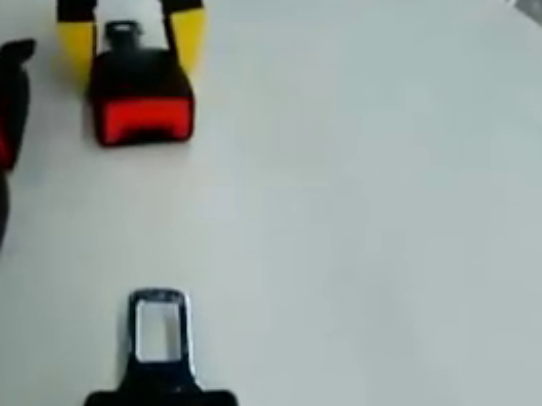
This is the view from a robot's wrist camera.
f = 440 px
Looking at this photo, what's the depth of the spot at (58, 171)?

Approximately 0.192 metres.

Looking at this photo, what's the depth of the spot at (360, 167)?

Approximately 0.247 metres.

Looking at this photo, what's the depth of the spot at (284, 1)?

Approximately 0.430 metres.

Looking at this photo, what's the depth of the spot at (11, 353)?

Approximately 0.126 metres.

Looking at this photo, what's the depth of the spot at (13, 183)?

Approximately 0.180 metres.

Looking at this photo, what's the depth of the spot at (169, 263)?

Approximately 0.171 metres.

